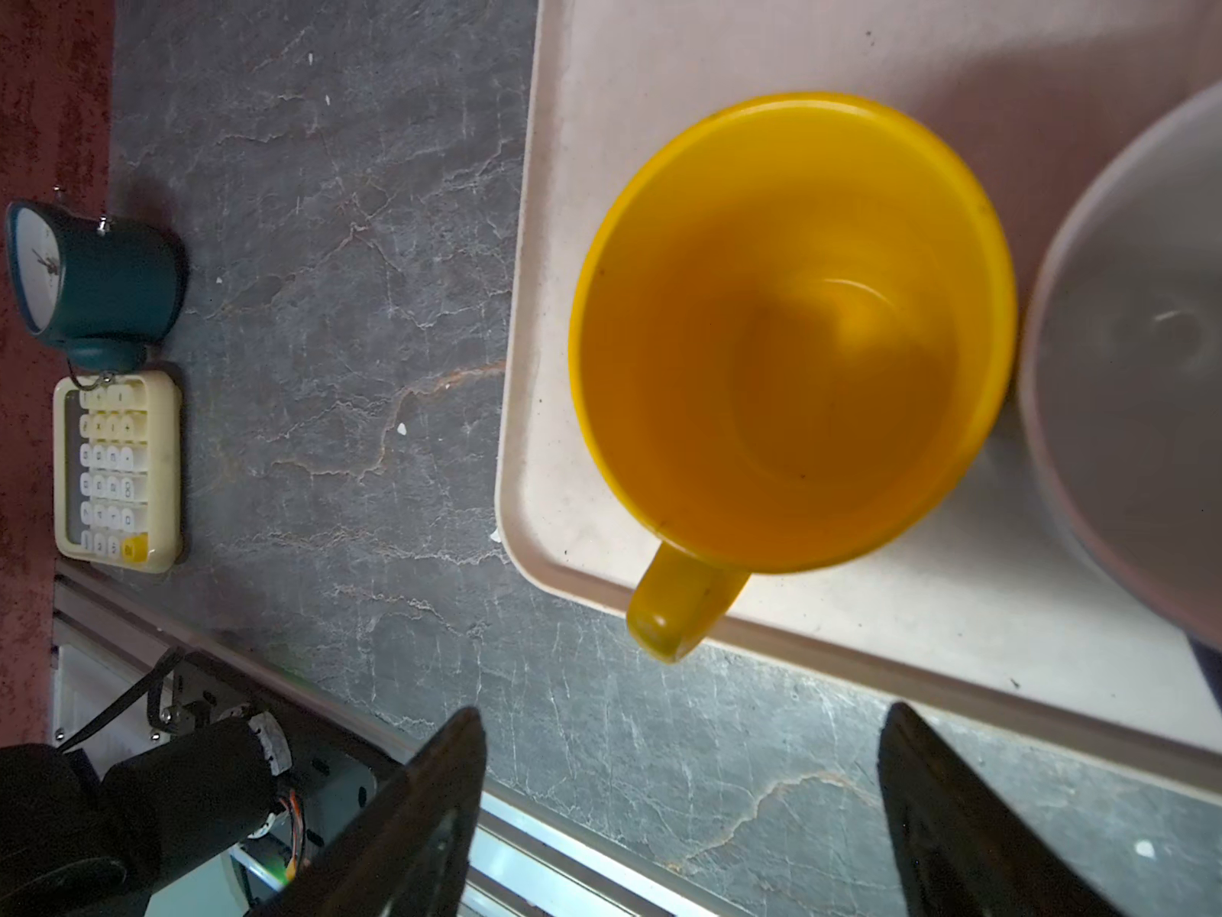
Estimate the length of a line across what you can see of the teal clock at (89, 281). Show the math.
True size ≈ 9.0 cm
Edge pixels: (73, 364), (103, 217)
Size in pixels = sqrt((103 - 73)^2 + (364 - 217)^2) = 150 px
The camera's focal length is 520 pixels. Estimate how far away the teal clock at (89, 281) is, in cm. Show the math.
Distance = focal length * true size / size in pixels = 520 * 9.0 / 150 = 31.2 cm
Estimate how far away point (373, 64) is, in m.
0.276
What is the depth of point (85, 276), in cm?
30.9
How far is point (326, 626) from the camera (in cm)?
29.9
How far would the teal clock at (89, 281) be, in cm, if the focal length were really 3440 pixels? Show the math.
Distance = focal length * true size / size in pixels = 3440 * 9.0 / 150 = 206.4 cm
